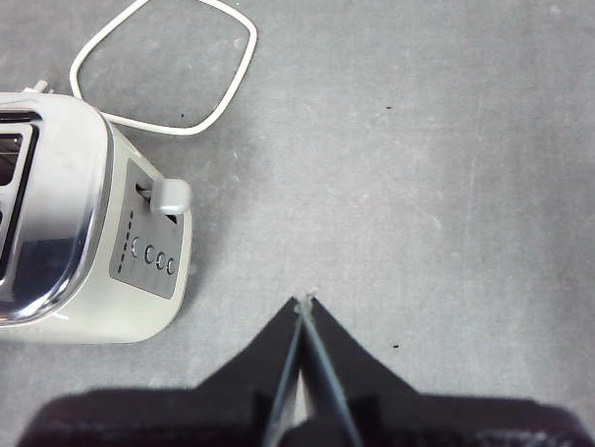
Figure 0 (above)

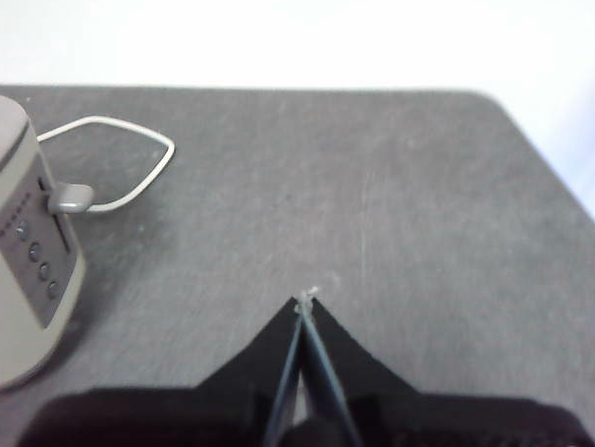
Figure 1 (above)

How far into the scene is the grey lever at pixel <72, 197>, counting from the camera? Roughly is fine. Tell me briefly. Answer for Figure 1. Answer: Somewhere near 328 mm.
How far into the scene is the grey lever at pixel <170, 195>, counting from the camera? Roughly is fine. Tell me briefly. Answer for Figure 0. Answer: Maybe 315 mm.
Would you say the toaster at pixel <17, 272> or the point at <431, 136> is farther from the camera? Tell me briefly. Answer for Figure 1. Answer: The more distant is the point at <431, 136>.
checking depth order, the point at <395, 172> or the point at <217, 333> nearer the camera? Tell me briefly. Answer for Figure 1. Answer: It looks like the point at <217, 333> is nearer.
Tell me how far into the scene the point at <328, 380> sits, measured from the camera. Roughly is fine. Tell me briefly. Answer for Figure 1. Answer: The point at <328, 380> sits about 88 mm away.
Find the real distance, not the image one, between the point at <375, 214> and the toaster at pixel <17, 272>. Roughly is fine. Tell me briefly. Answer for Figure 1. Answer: They're about 360 mm apart.
